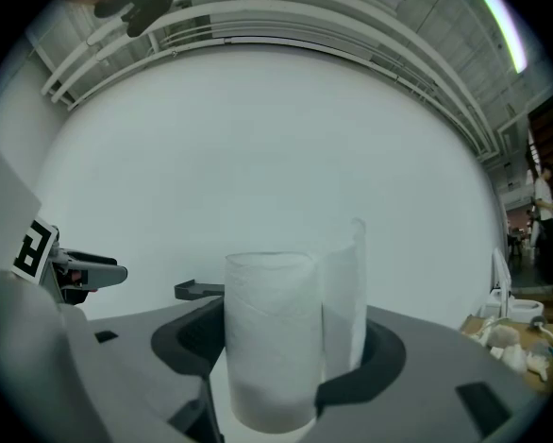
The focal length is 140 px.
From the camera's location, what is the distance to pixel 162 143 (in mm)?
369

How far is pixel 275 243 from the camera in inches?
12.84

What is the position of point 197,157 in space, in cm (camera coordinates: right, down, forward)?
(-22.6, -18.5, 36.4)

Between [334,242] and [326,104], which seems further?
[326,104]

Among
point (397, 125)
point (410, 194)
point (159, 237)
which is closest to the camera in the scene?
point (159, 237)

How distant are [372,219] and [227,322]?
428mm

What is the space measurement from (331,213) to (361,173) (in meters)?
0.192

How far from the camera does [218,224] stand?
325 mm

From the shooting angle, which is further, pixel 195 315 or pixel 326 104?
pixel 326 104

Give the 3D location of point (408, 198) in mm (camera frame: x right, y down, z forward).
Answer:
(482, -88, 408)

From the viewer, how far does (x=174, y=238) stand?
306 mm

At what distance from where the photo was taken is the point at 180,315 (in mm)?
61

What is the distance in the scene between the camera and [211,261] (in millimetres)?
304

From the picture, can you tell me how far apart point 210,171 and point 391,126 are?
0.827 meters

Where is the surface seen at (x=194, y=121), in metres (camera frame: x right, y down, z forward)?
(-0.281, -0.346, 0.399)

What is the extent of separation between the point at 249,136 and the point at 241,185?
0.563 feet

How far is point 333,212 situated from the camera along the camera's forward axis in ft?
1.178

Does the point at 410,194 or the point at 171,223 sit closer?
the point at 171,223

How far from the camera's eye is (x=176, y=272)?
0.289m

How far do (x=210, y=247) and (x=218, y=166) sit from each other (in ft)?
0.700

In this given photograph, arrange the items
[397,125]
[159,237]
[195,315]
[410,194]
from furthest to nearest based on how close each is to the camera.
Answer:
[397,125] → [410,194] → [159,237] → [195,315]

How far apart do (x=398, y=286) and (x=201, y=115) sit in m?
0.859

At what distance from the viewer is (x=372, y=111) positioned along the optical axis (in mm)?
519
